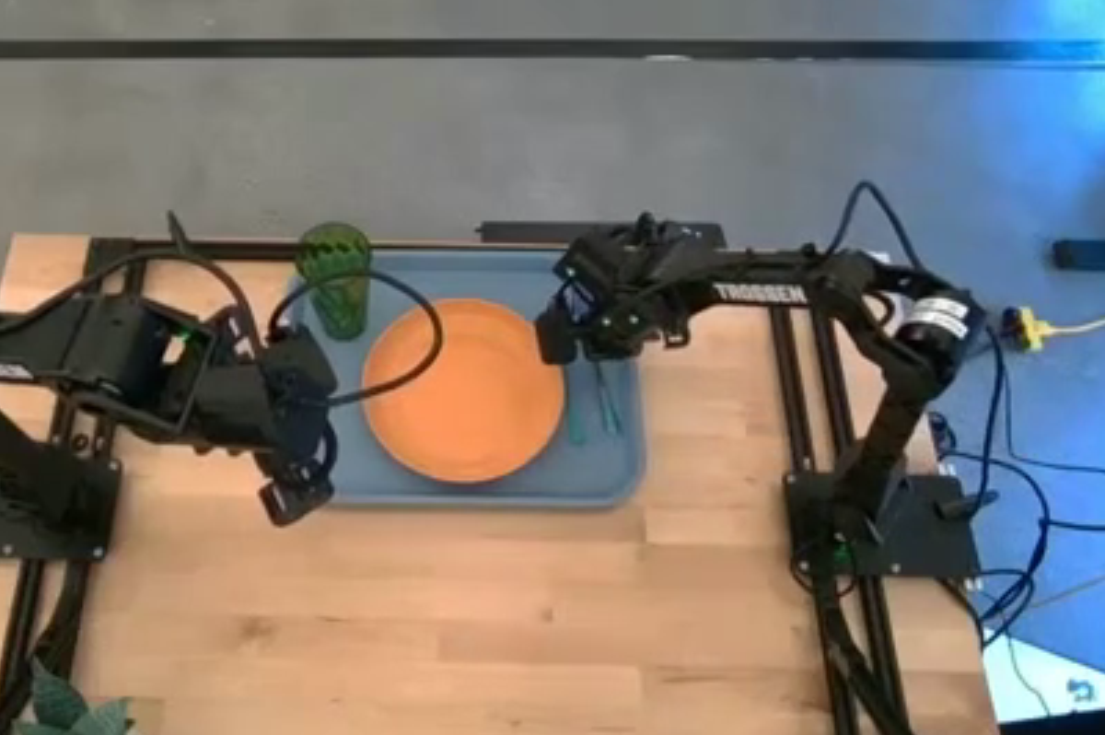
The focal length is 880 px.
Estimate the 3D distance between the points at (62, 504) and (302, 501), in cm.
38.4
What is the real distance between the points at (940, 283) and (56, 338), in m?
0.687
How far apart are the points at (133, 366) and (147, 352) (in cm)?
1.4
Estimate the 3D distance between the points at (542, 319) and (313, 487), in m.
0.457
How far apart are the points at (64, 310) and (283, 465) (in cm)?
20.3
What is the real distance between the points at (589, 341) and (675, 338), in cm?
10.3
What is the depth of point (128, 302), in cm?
55.0
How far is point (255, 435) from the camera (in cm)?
56.5
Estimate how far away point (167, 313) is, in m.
0.572
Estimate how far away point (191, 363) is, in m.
0.569
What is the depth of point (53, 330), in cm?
55.9
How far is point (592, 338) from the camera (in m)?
1.059
